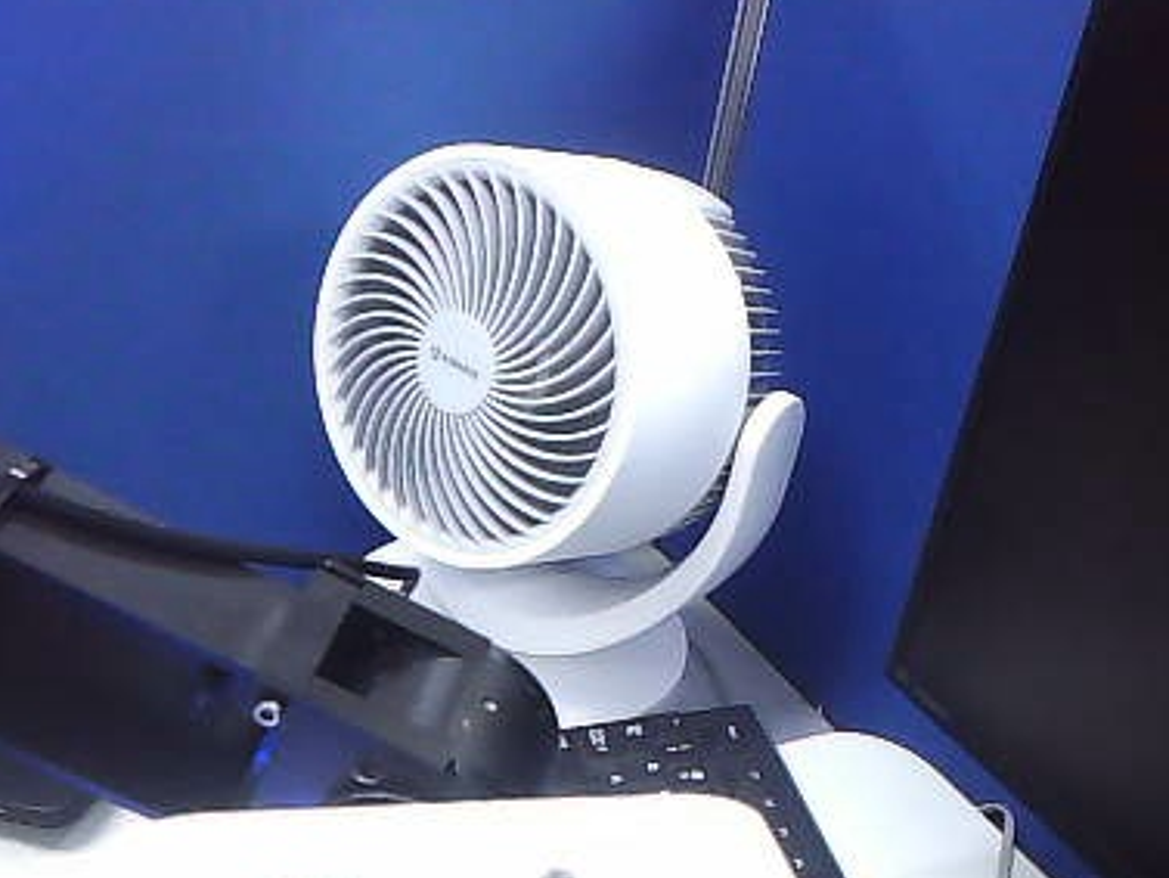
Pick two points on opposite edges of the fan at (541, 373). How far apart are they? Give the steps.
True size ~ 25.1 cm
Edge pixels: (354, 214), (749, 550)
Apparent size = sqrt((749 - 354)**2 + (550 - 214)**2) = 519 px
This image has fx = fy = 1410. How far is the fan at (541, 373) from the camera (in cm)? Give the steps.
Distance = focal length * true size / apparent size = 1410 * 25.1 / 519 = 68.2 cm
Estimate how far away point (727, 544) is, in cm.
70.5
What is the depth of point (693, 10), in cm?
80.0
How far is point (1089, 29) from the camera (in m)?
0.44
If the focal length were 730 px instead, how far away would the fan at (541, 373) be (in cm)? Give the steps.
Distance = focal length * true size / apparent size = 730 * 25.1 / 519 = 35.3 cm
